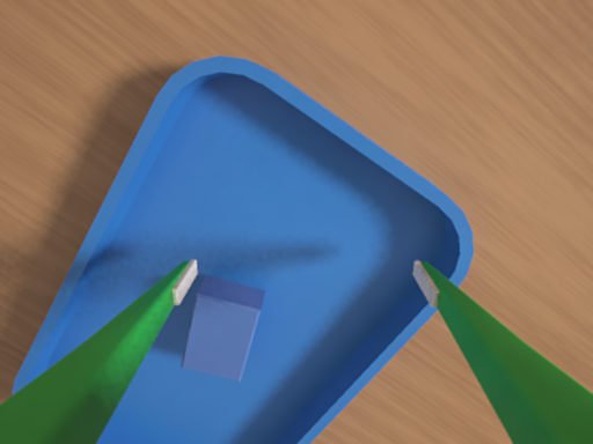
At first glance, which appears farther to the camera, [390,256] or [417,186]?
[390,256]

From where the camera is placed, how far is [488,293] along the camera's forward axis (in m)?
0.154

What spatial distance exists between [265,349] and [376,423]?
68 millimetres

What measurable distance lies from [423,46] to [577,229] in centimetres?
9.1

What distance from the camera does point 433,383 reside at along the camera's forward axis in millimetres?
171

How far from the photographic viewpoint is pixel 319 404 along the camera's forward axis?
166mm

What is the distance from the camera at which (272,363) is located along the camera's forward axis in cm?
16.8

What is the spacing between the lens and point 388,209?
14.1 cm

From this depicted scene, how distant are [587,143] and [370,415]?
146 millimetres

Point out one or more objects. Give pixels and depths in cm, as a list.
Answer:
- tray (269, 234): 14.7 cm
- block (222, 327): 14.4 cm

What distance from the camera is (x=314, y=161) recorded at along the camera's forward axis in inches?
5.37

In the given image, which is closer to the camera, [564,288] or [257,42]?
[257,42]

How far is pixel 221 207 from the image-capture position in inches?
5.68

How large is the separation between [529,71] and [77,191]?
0.560ft

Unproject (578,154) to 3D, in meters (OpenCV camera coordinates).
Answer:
(0.101, -0.024, 0.134)

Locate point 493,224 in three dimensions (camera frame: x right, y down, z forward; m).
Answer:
(0.076, 0.001, 0.144)

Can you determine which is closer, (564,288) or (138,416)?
(564,288)

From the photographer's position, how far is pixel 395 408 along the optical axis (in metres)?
0.177
